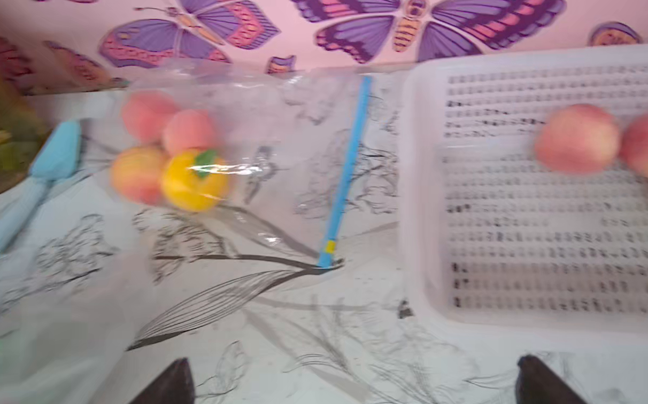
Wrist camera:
Which is farther out, point [282, 252] or point [412, 335]? Tell me briefly. My answer is point [282, 252].
If you measured straight from point [112, 264] to point [412, 335] with a ruler, what would you get, in cm? Tell me briefly. approx 35.5 cm
Does point [325, 204] sit beyond the 70 cm mark from the camera? (yes/no) no
What's the distance from my viewpoint to point [109, 239], in cm? Tell me briefly. Somewhere near 47.6 cm.
Can you tell how far point [257, 28] is from the camera, in cm? Tell me briefly. 52.7 cm or so.
